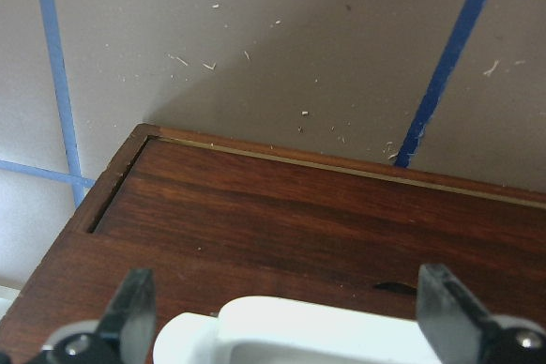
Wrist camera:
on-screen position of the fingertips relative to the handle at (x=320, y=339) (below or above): above
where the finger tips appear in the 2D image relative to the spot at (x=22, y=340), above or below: above
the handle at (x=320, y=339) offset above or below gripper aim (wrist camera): 3.2 centimetres down
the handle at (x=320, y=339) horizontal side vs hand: right
